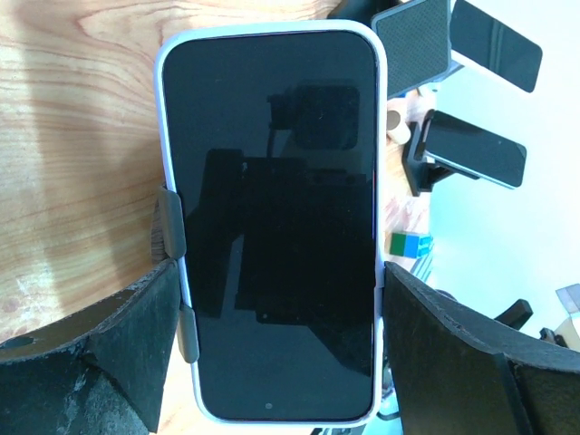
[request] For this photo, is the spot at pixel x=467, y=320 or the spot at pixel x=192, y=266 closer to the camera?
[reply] spot at pixel x=467, y=320
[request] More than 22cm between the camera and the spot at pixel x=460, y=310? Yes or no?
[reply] No
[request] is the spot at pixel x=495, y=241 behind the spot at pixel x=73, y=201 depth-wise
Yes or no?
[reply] Yes
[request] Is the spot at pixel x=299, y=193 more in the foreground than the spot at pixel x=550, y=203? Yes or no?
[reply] Yes
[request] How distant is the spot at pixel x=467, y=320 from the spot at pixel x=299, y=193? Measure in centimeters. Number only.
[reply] 6.6
